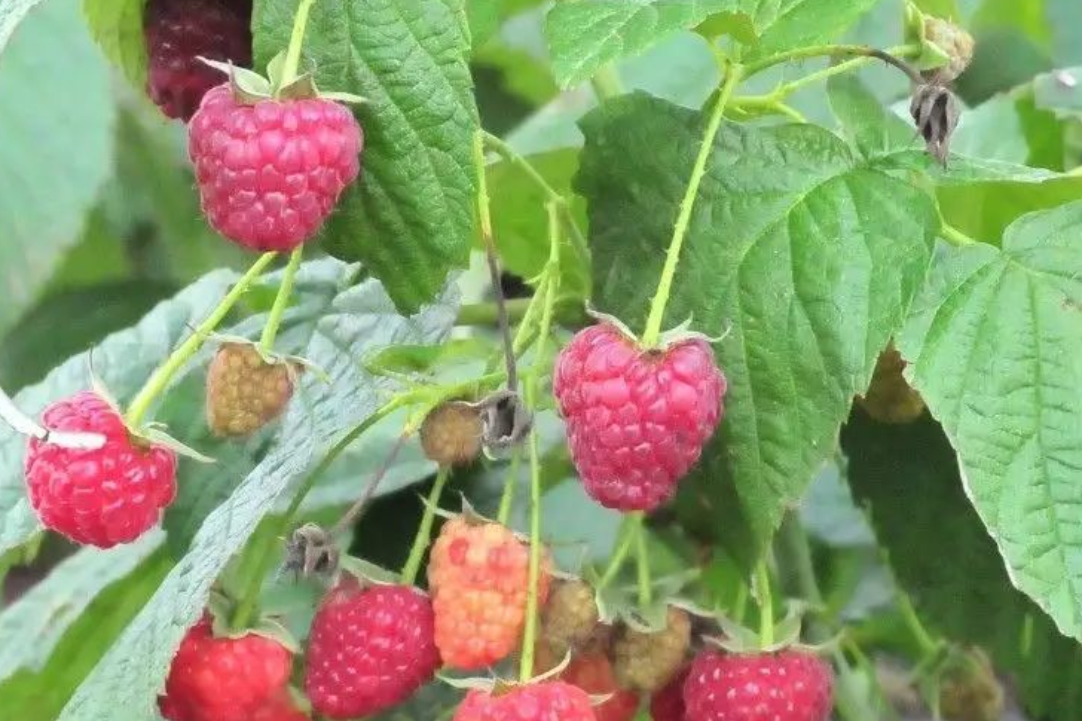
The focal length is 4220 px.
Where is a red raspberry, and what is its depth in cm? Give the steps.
Position in the image: (636, 412)
Endpoints: (633, 338), (633, 510)
Size in the image = 510 − 338 = 172 px
Physical size ≈ 2.1 cm
Depth = focal length × physical size ÷ size in the image = 4220 × 2.1 ÷ 172 = 51.5 cm
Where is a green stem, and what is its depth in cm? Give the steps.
Position in the image: (688, 207)
Endpoints: (645, 344), (731, 69)
Size in the image = √((731 − 645)² + (344 − 69)²) = 288 px
Physical size ≈ 3.6 cm
Depth = focal length × physical size ÷ size in the image = 4220 × 3.6 ÷ 288 = 52.8 cm
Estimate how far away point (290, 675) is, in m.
0.583
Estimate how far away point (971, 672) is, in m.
0.636
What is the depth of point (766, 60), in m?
0.551
